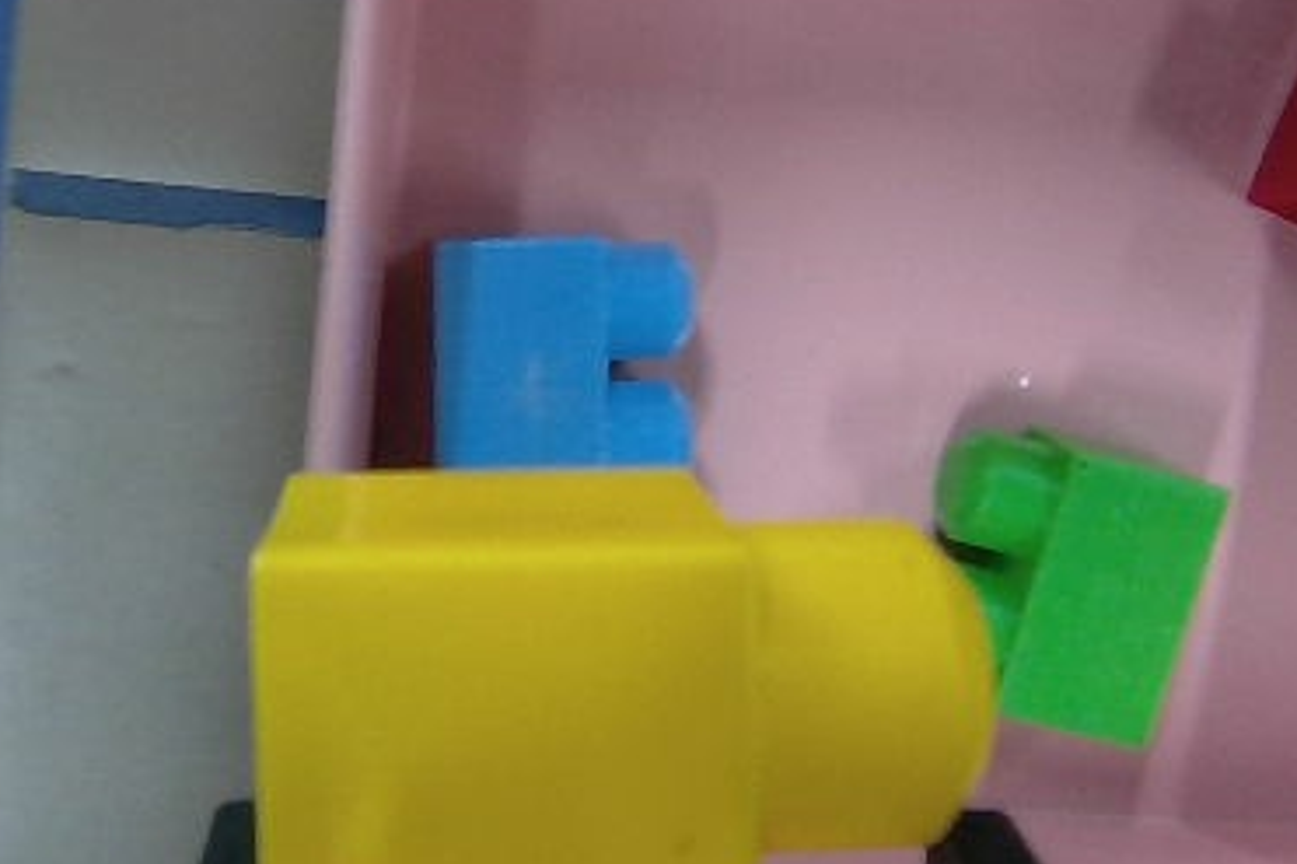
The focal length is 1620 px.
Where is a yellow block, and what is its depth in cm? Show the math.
Location: (543, 722)
Edges: (260, 797), (963, 797)
Size in pixels = 963 - 260 = 703 px
Physical size ≈ 5.8 cm
Distance from the camera = focal length × physical size / size in pixels = 1620 × 5.8 / 703 = 13.4 cm
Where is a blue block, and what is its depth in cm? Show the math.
Location: (543, 316)
Edges: (438, 353), (669, 353)
Size in pixels = 669 - 438 = 231 px
Physical size ≈ 5.0 cm
Distance from the camera = focal length × physical size / size in pixels = 1620 × 5.0 / 231 = 35.1 cm
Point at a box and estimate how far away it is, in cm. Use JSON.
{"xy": [931, 36], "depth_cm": 36.0}
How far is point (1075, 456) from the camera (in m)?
0.335
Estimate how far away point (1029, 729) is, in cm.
37.5
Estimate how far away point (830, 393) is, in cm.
36.5
